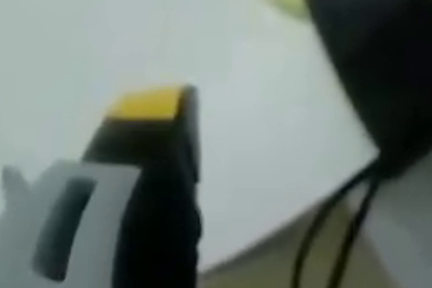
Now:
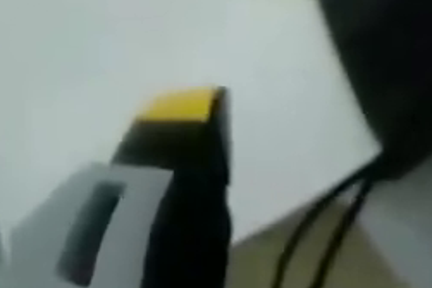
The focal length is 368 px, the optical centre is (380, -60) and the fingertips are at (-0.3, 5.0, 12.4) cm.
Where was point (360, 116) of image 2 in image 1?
[358, 125]
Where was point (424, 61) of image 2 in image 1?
[412, 74]
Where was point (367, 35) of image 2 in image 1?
[361, 56]
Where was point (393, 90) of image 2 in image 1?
[387, 102]
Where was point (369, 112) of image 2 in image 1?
[366, 121]
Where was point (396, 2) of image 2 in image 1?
[384, 24]
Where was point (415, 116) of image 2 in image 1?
[407, 124]
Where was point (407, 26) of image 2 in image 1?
[395, 45]
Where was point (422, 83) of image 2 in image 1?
[412, 94]
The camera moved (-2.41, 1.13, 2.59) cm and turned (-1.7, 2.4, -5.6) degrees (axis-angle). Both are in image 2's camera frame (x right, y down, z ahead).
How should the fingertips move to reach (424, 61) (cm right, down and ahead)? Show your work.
Same point in image 1: (412, 74)
Lens distortion: small
Corrected for the turn = (412, 74) rotated by (1.7, -2.4, 5.6) degrees = (384, 63)
Parallax in x = 384 - 424 = -40 px
Pixels from centre = 384 - 380 = 4 px
Depth = (focal length * move right - pixels from centre * move ahead) / parallax = (368 * (-2.41) - 4 * 2.59) / (-40) = (-886.88 - 10.36) / (-40) = -897.24 / (-40) = 22.4 cm
Right of the camera: about 2.8 cm
Down from the camera: about 7.7 cm
Offset = (right, down, depth) - fingertips = (2.8, 7.7, 22.4) - (-0.3, 5.0, 12.4) = (3.1, 2.7, 10.0) cm
Between the fingers? no
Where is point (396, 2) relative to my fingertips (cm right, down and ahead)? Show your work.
Same point in image 1: (384, 24)
Lens distortion: small
Corrected for the turn = (384, 24) rotated by (1.7, -2.4, 5.6) degrees = (361, 12)
Parallax in x = 361 - 396 = -35 px
Pixels from centre = 361 - 380 = -19 px
Depth = (focal length * move right - pixels from centre * move ahead) / parallax = (368 * (-2.41) - (-19) * 2.59) / (-35) = (-886.88 - (-49.21)) / (-35) = -837.67 / (-35) = 23.9 cm
Right of the camera = (x - centre x) * depth / focal length = (396 - 380) * 23.9 / 368 = 1.0 cm
Down from the camera = (y - centre y) * depth / focal length = (2 - (-60)) * 23.9 / 368 = 4.0 cm
Offset = (right, down, depth) - fingertips = (1.0, 4.0, 23.9) - (-0.3, 5.0, 12.4) = (1.3, -1.0, 11.5) cm
Between the fingers? no
